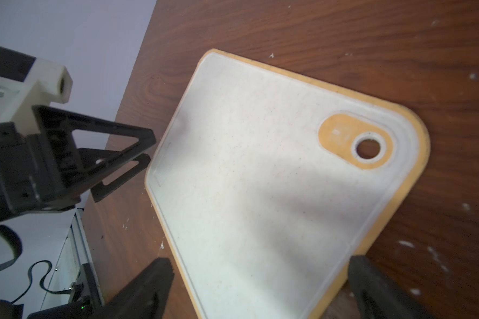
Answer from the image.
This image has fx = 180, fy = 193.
Question: If I want the jaws centered on the board near <268, 163> vertically in the wrist view, how far up or down do I go in cm? Answer in a sentence.
Answer: Jog 1.8 cm up.

Question: Is the board near <268, 163> beyond where the jaws end up after a 10 cm advance along their pointing direction? Return a boolean.
Answer: false

Question: What's the horizontal offset of the board near <268, 163> from the tool tip in this view in cm? Tell me briefly.
Answer: About 1.3 cm right.

